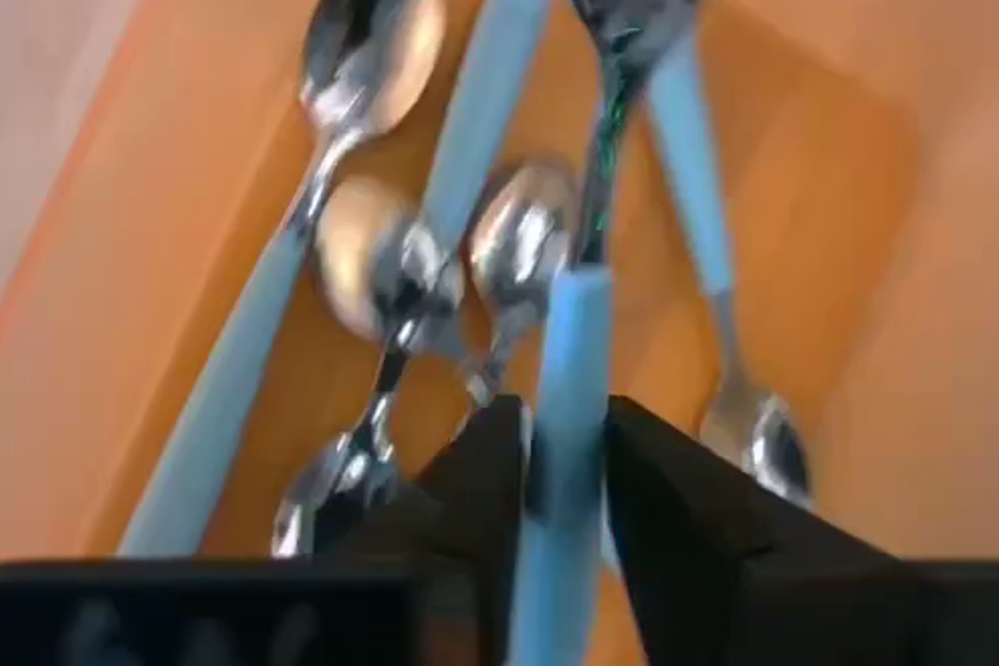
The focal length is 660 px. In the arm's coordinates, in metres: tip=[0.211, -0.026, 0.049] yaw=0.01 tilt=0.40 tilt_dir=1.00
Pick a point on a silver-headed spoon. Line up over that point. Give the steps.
Silver-headed spoon: pixel (572, 334)
Going straight down, the gripper lands at: (564, 422)
Offset right in the image ≈ -0.003 m
Offset up in the image ≈ 0.015 m
Image right, in the arm's axes = (cos(yaw), sin(yaw)) = (cos(0.01), sin(0.01)) = (1.000, 0.010)
Image up, in the arm's axes = (-sin(yaw), cos(yaw)) = (-0.010, 1.000)
Move = offset right · image right + offset up · image up = -0.003 · (1.000, 0.010) + 0.015 · (-0.010, 1.000) = (-0.003, 0.015) m
Target = tip + move = (0.211, -0.026) + (-0.003, 0.015) = (0.208, -0.011) m
Distance to move = √((-0.003)² + 0.015²) = 0.015 m
Lined up before moving (within 0.02 m)? 0.015 < 0.02, so yes
